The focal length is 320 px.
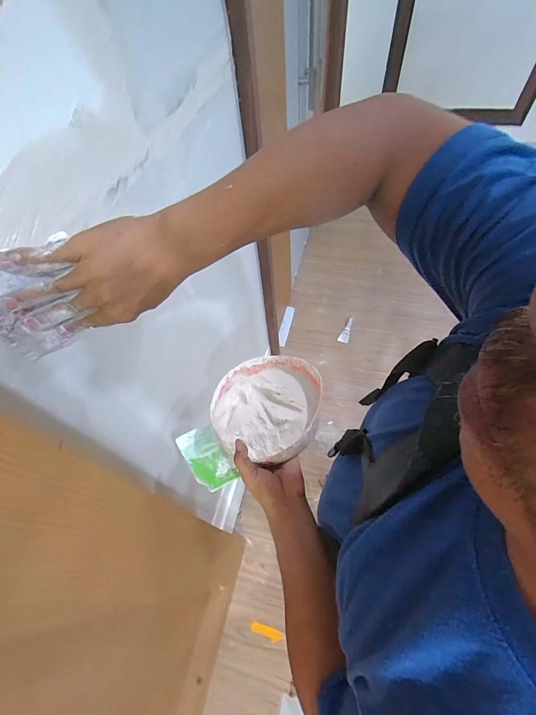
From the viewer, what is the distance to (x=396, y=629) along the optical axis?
20.1 centimetres

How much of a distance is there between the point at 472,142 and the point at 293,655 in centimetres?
54.7

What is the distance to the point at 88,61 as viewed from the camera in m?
0.33

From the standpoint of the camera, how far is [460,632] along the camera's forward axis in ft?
0.56

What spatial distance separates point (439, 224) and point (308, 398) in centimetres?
39.0

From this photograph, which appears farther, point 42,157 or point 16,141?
point 42,157

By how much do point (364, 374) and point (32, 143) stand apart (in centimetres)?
161.4

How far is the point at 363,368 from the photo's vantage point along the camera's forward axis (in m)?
1.72

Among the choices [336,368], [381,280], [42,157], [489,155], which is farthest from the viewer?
[381,280]

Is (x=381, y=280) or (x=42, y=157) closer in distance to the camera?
(x=42, y=157)

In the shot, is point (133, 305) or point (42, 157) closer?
point (133, 305)

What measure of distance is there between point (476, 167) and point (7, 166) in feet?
1.31

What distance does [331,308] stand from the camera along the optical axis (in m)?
1.92

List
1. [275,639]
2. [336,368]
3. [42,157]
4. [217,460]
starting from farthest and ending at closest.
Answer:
[336,368] → [275,639] → [217,460] → [42,157]

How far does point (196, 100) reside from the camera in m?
0.56

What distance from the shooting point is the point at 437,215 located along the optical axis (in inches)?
10.61

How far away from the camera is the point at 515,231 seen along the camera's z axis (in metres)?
0.22

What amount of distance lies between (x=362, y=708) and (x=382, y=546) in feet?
0.32

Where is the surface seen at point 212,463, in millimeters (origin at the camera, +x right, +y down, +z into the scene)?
(-96, 184, 552)

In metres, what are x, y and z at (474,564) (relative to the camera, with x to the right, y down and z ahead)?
(0.117, 0.117, 0.179)

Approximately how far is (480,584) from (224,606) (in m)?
1.20

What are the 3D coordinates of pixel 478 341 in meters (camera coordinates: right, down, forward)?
(0.160, -0.012, 0.241)

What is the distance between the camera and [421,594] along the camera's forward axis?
19.4cm
